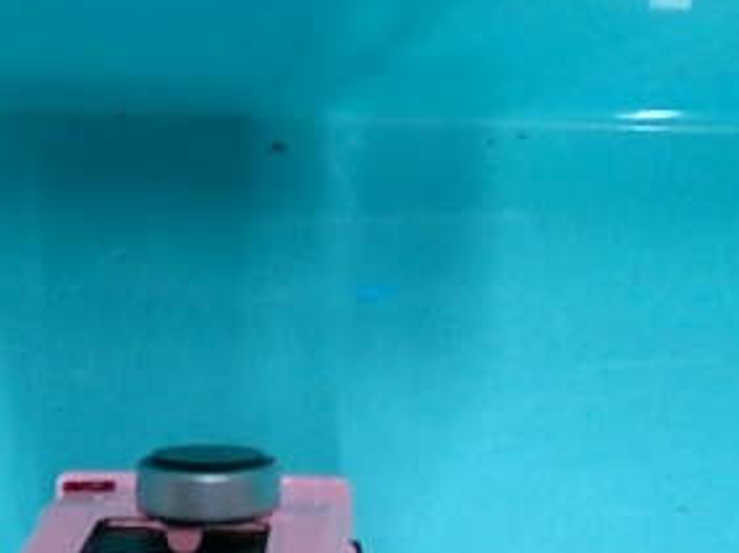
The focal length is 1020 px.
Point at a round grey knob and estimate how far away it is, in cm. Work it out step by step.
Location: (208, 486)
Edges: (137, 483), (279, 483)
Apparent size = 279 − 137 = 142 px
Real size ≈ 2.0 cm
Distance = focal length × real size / apparent size = 1020 × 2.0 / 142 = 14.4 cm
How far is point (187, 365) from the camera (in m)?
0.197
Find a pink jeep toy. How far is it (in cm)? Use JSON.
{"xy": [200, 541], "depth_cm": 14.1}
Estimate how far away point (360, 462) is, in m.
0.195
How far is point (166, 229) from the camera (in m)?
0.194
